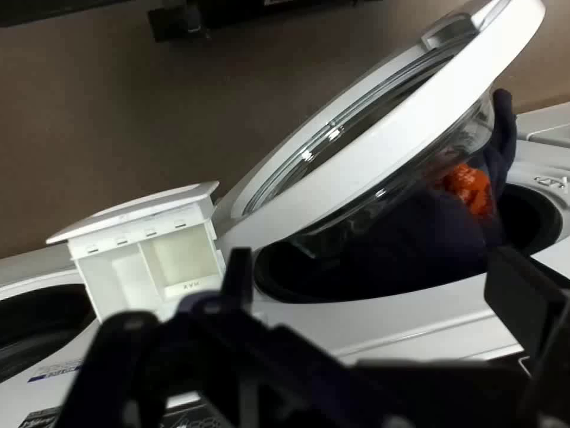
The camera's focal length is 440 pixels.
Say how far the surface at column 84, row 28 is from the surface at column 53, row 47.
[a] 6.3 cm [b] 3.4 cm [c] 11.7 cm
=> [a] 6.3 cm
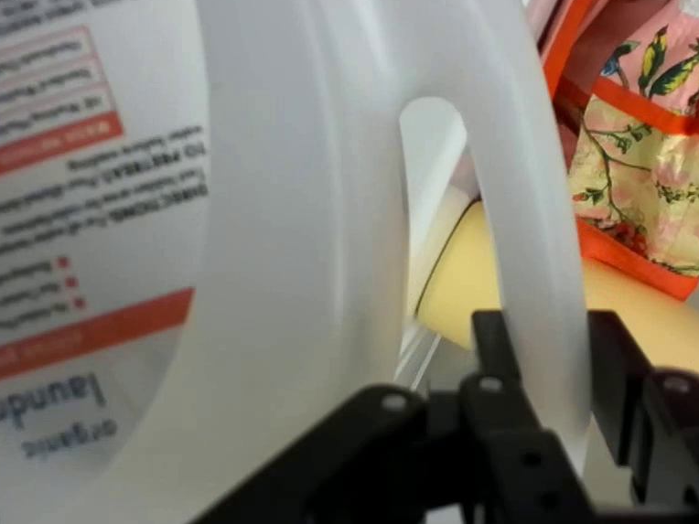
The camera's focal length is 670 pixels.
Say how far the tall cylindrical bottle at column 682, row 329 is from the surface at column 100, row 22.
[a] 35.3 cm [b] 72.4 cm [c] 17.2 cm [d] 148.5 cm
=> [a] 35.3 cm
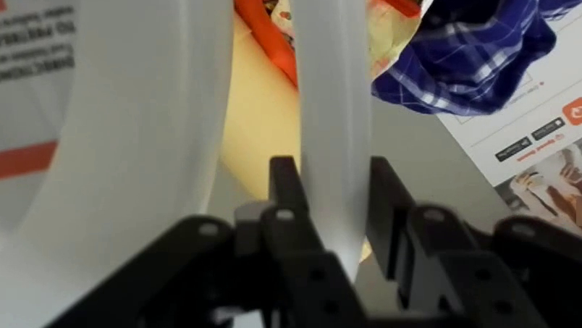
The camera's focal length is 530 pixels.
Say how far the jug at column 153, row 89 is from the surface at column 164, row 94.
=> 0.3 cm.
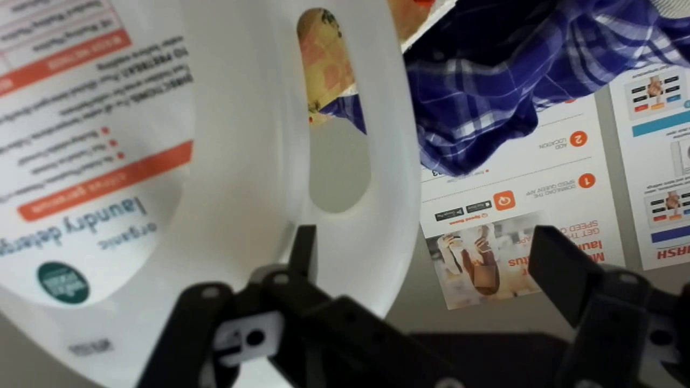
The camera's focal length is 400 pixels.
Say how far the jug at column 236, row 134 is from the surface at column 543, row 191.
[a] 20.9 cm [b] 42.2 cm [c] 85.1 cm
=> [c] 85.1 cm
